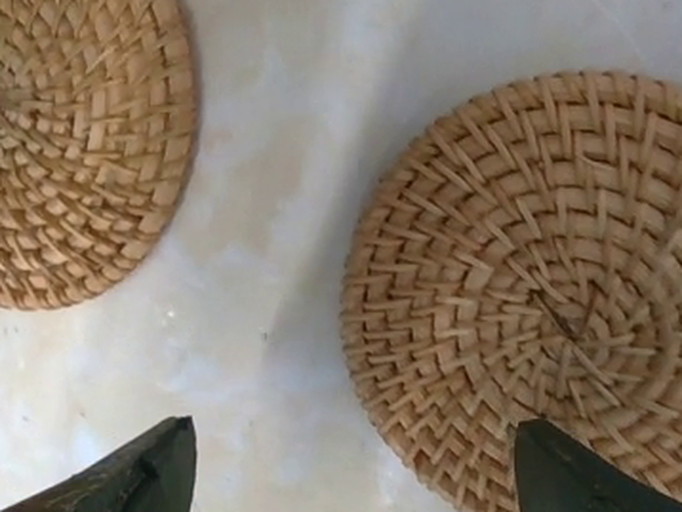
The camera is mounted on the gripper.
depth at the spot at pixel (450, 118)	146 mm
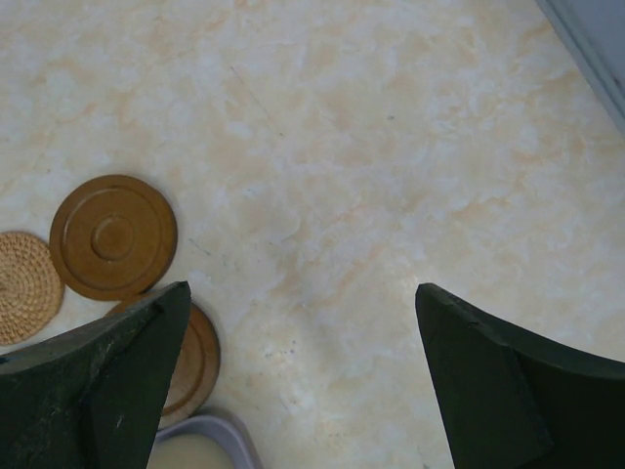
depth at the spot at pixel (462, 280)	319 mm
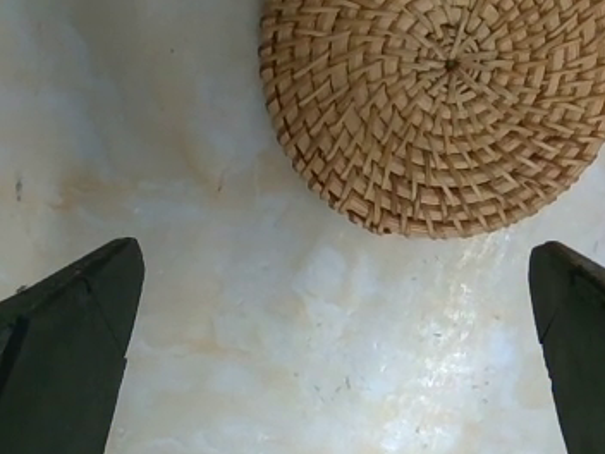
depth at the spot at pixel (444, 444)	222 mm
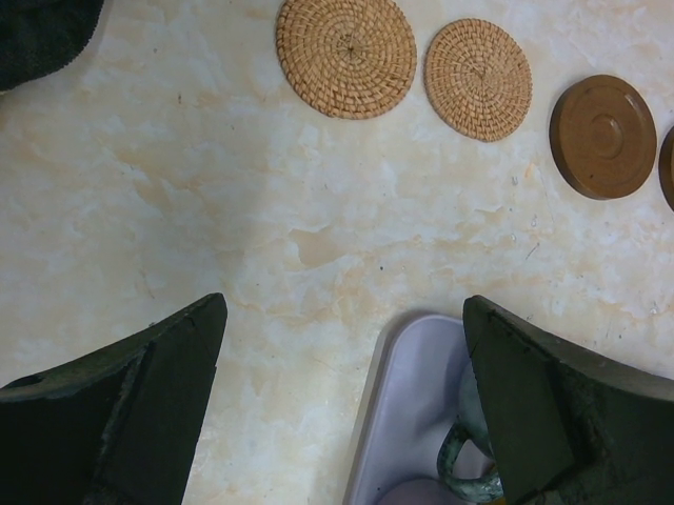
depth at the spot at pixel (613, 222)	368 mm
